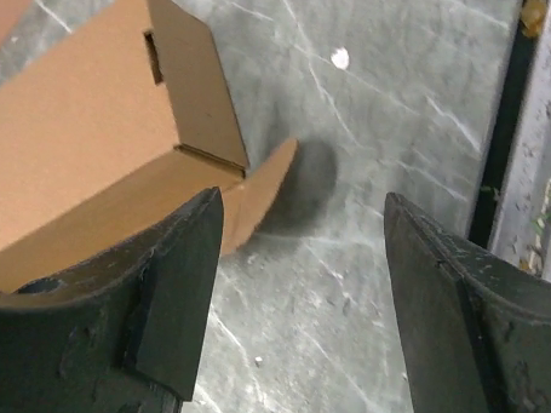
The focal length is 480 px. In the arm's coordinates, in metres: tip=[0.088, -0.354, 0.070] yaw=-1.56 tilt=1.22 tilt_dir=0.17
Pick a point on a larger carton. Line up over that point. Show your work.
Larger carton: at (116, 127)
Spot straight below the gripper: (369, 229)
Offset right in the image ≈ -0.095 m
Offset up in the image ≈ 0.043 m
Image right, in the arm's axes = (cos(yaw), sin(yaw)) = (cos(-1.56), sin(-1.56)) = (0.011, -1.000)
Image up, in the arm's axes = (-sin(yaw), cos(yaw)) = (1.000, 0.011)
Move = offset right × image right + offset up × image up = -0.095 × (0.011, -1.000) + 0.043 × (1.000, 0.011) = (0.042, 0.095) m
Target = tip + move = (0.088, -0.354) + (0.042, 0.095) = (0.130, -0.259) m
Distance to move = √(0.042² + 0.095²) = 0.104 m
Already lined up (within 0.02 m)? 0.104 ≥ 0.02, so no
